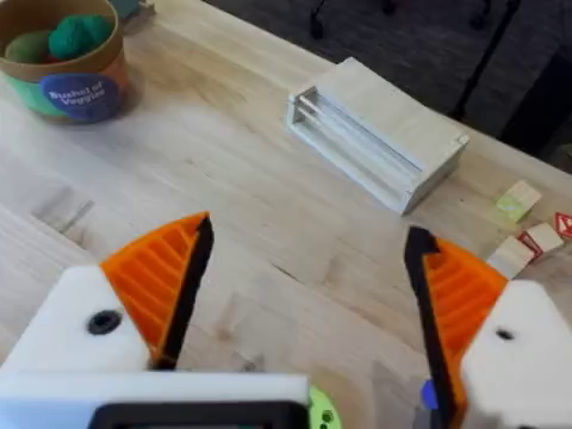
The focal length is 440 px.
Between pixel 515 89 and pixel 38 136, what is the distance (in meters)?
2.053

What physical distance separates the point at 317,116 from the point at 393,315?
0.828ft

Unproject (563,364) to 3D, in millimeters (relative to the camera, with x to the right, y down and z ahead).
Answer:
(75, 41, 117)

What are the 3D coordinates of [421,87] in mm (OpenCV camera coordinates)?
(612, -575, 1943)

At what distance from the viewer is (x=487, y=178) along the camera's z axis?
0.524m

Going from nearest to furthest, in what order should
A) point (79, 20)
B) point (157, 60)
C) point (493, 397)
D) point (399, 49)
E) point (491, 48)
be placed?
1. point (493, 397)
2. point (79, 20)
3. point (157, 60)
4. point (491, 48)
5. point (399, 49)

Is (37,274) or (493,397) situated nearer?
(493,397)

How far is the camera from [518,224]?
1.604ft

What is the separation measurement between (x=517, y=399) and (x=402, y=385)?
30.2 cm

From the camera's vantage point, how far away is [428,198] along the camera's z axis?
0.501 metres

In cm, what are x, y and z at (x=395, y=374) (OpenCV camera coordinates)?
(9.8, 14.4, 39.2)

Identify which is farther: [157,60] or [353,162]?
[157,60]

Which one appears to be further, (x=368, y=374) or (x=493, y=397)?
(x=368, y=374)

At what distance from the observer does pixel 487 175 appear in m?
0.526

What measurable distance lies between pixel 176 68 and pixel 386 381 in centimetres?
46.8

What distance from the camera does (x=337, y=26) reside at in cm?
214.7

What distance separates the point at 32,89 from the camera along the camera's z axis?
46.6 centimetres

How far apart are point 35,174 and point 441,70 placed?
6.359 feet

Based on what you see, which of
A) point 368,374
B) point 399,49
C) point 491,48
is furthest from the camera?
point 399,49

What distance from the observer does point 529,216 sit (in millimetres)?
497

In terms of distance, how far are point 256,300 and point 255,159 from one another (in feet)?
0.578

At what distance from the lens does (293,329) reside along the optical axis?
408 mm

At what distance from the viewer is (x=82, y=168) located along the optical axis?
49.1 cm
